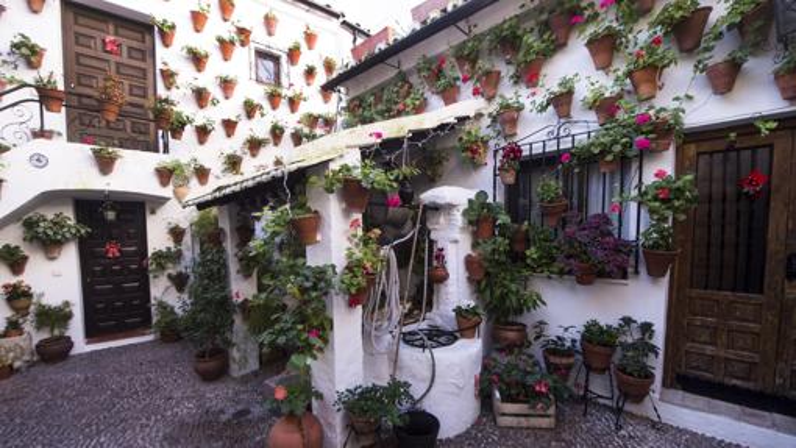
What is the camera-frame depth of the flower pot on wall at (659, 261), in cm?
308.4
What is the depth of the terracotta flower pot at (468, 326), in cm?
348.6
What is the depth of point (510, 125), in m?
4.199
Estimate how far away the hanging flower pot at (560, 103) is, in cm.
376.8
